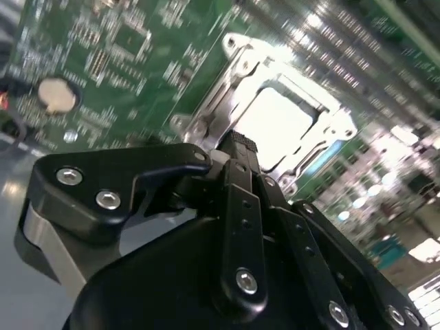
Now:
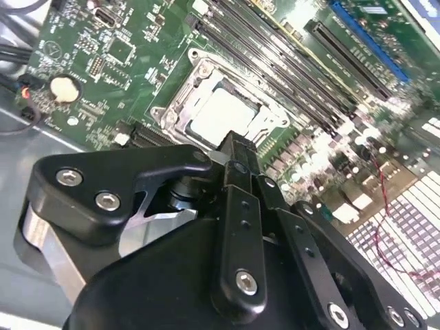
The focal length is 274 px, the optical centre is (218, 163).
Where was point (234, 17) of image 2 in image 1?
out of view
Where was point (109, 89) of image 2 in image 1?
[117, 92]
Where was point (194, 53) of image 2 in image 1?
[230, 41]
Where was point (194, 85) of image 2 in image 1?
[232, 85]
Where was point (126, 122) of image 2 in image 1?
[139, 136]
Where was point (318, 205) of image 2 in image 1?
[386, 237]
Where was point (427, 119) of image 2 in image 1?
out of view
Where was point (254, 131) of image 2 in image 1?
[308, 145]
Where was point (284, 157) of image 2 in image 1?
[344, 177]
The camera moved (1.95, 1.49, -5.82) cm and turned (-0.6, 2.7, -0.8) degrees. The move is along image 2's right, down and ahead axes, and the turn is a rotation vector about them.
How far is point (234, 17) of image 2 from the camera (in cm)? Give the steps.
In image 1: out of view, so can't triangulate
Depth ≈ 19.2 cm
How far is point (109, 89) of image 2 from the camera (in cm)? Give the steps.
In image 1: (117, 92)
Lens distortion: small
Corrected for the turn = (117, 92) rotated by (0.6, -2.7, 0.8) degrees = (103, 86)
Disparity in x = 103 − 109 = -6 px, too small to triangulate
Depth ≈ 21.7 cm
